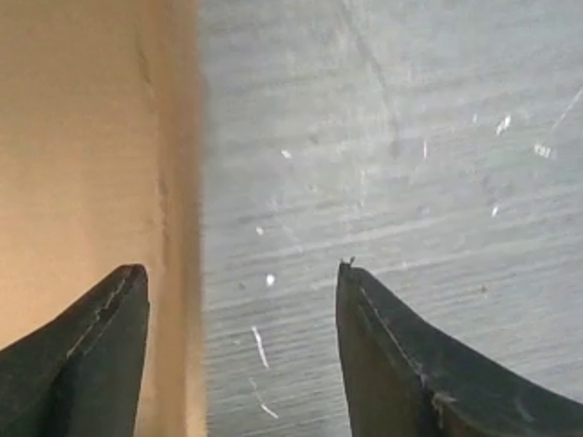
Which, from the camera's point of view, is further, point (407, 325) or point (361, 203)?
point (361, 203)

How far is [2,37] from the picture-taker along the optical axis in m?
0.17

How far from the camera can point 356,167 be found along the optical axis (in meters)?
0.21

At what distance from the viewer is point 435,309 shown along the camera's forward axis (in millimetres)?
243

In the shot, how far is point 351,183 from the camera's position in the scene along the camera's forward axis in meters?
0.22

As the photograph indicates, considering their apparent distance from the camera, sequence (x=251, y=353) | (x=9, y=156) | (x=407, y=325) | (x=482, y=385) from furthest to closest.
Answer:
1. (x=251, y=353)
2. (x=9, y=156)
3. (x=407, y=325)
4. (x=482, y=385)

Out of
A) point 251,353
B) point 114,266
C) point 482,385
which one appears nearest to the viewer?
point 482,385

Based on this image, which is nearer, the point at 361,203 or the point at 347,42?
the point at 347,42

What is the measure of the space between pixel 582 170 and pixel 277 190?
0.10 m

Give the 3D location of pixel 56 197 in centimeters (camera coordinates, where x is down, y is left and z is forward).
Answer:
(-0.6, 6.6, 19.6)

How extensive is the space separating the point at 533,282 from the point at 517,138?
5.4 cm

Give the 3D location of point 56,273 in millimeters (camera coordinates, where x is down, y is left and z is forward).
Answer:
(16, 69, 205)

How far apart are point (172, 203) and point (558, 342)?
0.15m

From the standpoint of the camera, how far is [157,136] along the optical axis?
0.641ft

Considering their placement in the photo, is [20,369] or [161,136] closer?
[20,369]

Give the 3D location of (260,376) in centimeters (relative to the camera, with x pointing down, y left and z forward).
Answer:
(5.2, 1.0, 23.7)

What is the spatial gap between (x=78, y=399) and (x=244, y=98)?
0.12 metres

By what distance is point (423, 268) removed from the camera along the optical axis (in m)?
0.23

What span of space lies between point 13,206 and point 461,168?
13.4 centimetres

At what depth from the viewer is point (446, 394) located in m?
0.08

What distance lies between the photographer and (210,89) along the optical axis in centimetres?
19.4

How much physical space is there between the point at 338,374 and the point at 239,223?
68 millimetres

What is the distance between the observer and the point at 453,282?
0.24m
